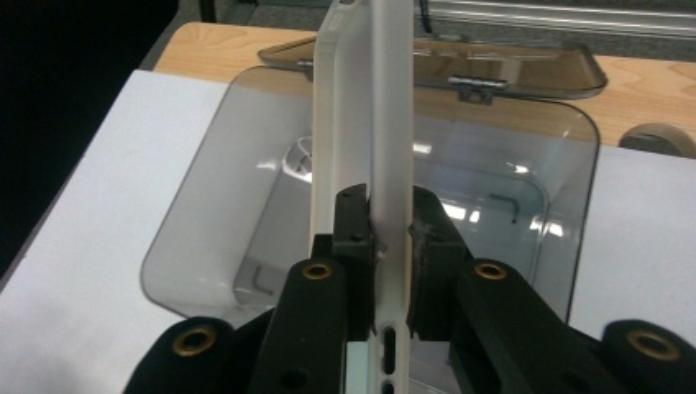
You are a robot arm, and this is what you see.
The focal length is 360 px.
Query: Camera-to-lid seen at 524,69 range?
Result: 0.304 m.
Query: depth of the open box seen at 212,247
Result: 0.275 m.
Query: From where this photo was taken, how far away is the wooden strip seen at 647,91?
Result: 0.286 m.
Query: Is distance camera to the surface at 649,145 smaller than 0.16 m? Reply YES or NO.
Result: NO.
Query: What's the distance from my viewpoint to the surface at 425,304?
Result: 0.080 m.
